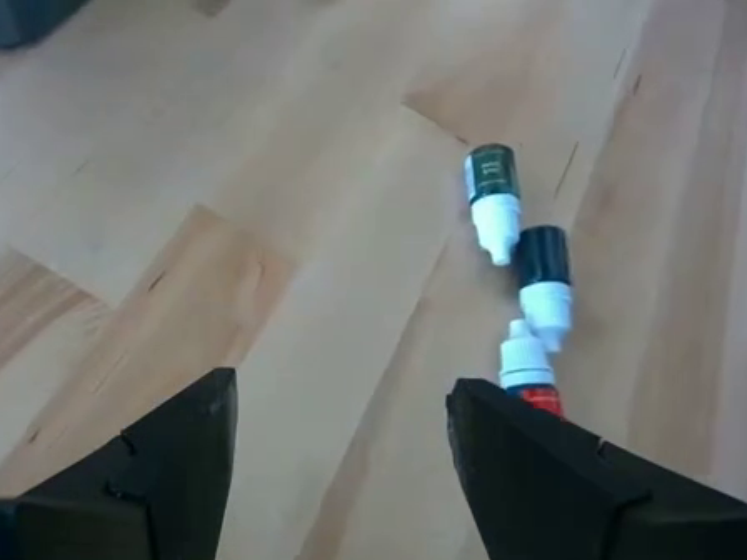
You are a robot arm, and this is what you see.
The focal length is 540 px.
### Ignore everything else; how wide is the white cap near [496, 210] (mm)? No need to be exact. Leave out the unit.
16

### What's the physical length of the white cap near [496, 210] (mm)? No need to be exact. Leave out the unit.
27

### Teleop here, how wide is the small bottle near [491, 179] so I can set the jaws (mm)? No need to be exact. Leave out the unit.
18

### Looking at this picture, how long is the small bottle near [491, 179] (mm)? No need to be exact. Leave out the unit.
50

